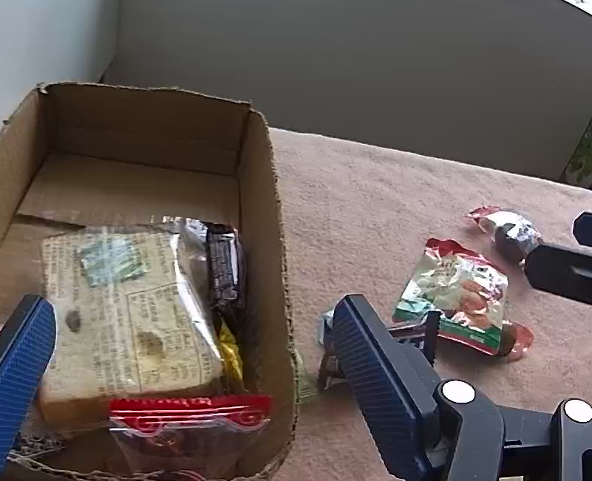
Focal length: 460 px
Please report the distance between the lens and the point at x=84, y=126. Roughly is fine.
12 in

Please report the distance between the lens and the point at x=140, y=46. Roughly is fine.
29 in

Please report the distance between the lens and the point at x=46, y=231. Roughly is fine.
10 in

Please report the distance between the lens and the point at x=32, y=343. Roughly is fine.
4 in

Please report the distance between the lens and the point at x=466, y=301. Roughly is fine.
12 in

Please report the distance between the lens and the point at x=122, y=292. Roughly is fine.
8 in

